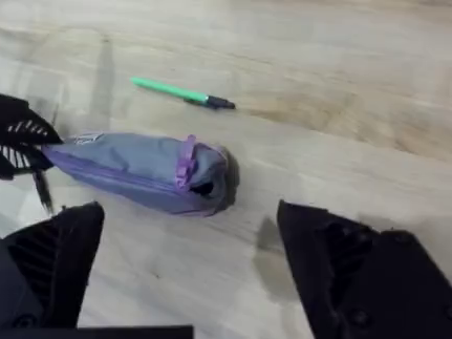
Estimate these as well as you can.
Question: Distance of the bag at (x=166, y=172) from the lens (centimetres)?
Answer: The depth is 37.5 cm.

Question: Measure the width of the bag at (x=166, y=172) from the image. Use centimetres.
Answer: It's about 7.3 cm across.

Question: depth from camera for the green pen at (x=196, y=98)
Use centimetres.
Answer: I'd say 45.3 cm.

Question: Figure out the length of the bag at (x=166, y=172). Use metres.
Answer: Roughly 0.171 m.

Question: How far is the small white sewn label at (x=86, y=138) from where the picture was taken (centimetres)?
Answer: About 44.9 cm from the camera.

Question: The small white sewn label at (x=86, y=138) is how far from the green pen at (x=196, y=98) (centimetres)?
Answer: Somewhere around 13.7 cm.

